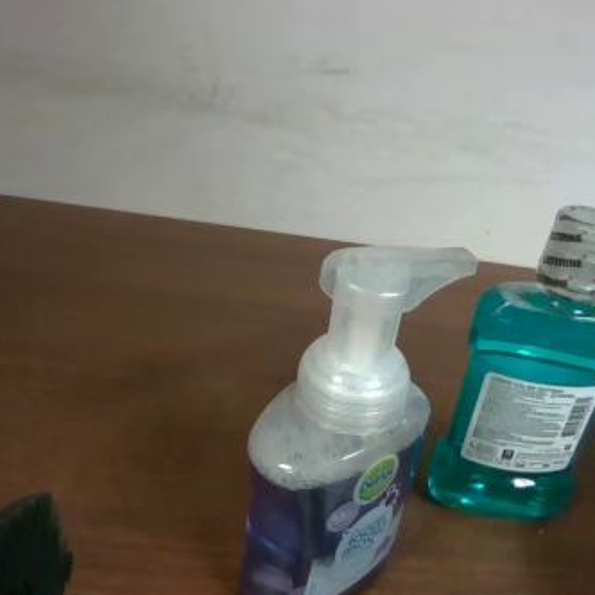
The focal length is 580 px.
In a 180-degree rotated copy of this photo, is the gripper to the left of the teal mouthwash bottle at pixel <554, 334>?
A: yes B: no
=> B
A graduated filter darkens the photo progressively toward its top edge. Which of the soap bottle at pixel <336, 445> or the teal mouthwash bottle at pixel <554, 334> gets darkened more?
A: the soap bottle B: the teal mouthwash bottle
=> B
Would shifting the teal mouthwash bottle at pixel <554, 334> a little to the left in the picture bring it closer to the soap bottle at pixel <336, 445> there?
A: yes B: no
=> A
Rejecting the object shown higher in the frame, which of the teal mouthwash bottle at pixel <554, 334> or the soap bottle at pixel <336, 445> would be chosen?
A: the teal mouthwash bottle B: the soap bottle
=> B
